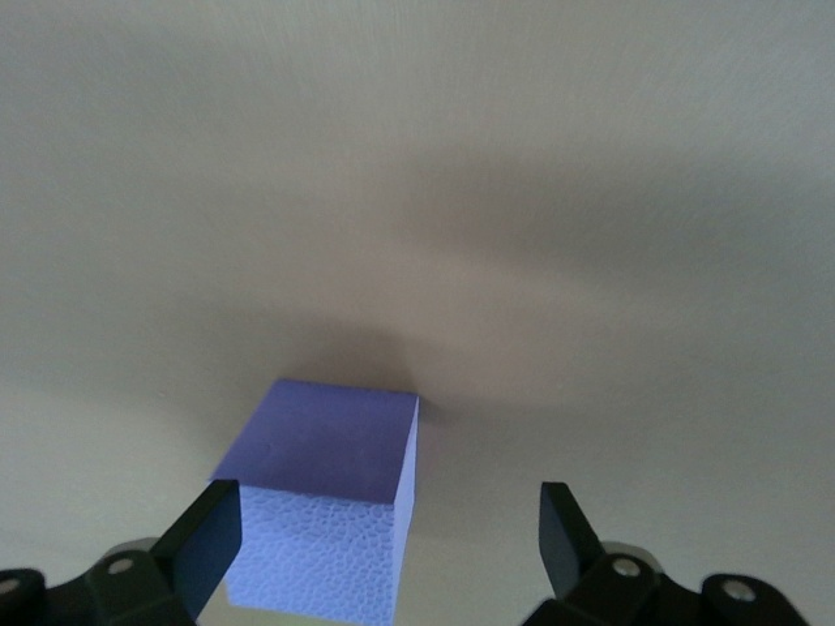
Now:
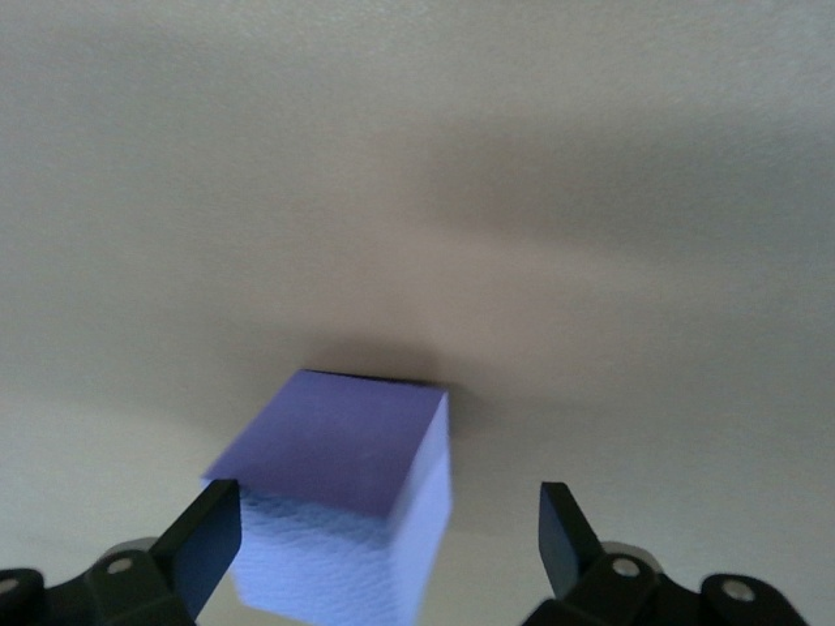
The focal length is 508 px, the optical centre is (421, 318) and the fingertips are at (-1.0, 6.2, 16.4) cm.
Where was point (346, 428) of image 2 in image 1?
[337, 430]
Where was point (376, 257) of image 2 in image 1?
[359, 268]
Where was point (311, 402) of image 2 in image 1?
[297, 408]
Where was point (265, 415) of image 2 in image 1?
[256, 420]
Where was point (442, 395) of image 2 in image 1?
[416, 400]
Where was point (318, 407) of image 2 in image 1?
[305, 413]
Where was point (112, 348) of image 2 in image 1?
[100, 345]
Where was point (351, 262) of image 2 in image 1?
[335, 272]
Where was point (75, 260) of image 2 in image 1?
[67, 253]
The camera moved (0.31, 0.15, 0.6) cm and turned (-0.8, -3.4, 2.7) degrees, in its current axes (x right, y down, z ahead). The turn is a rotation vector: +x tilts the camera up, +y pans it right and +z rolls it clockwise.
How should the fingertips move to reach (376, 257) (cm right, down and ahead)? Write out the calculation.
Match in image 1: (359, 268)
Lens distortion: small
With the camera's turn undone = (359, 268) rotated by (0.8, 3.4, -2.7) degrees = (387, 263)
Parallax in x = 387 - 376 = 11 px
Pixels from centre = 387 - 421 = -34 px
Depth = (focal length · move right - pixels from centre · move ahead) / parallax = (508 · 0.31 - (-34) · 0.6) / 11 = (157.48 - (-20.4)) / 11 = 177.88 / 11 = 16.2 cm
Right of the camera = (x - centre x) · depth / focal length = (376 - 421) · 16.2 / 508 = -1.4 cm
Down from the camera = (y - centre y) · depth / focal length = (257 - 318) · 16.2 / 508 = -1.9 cm
Offset = (right, down, depth) - fingertips = (-1.4, -1.9, 16.2) - (-1.0, 6.2, 16.4) = (-0.4, -8.1, -0.2) cm
Between the fingers? no
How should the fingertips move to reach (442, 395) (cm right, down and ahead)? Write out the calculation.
Match in image 1: (416, 400)
Lens distortion: small
With the camera's turn undone = (416, 400) rotated by (0.8, 3.4, -2.7) degrees = (450, 392)
Parallax in x = 450 - 442 = 8 px, too small to triangulate
Depth ≈ 18.1 cm
Right of the camera = (x - centre x) · depth / focal length = (442 - 421) · 18.1 / 508 = 0.7 cm
Down from the camera = (y - centre y) · depth / focal length = (395 - 318) · 18.1 / 508 = 2.7 cm
Offset = (right, down, depth) - fingertips = (0.7, 2.7, 18.1) - (-1.0, 6.2, 16.4) = (1.7, -3.5, 1.7) cm
Between the fingers? no
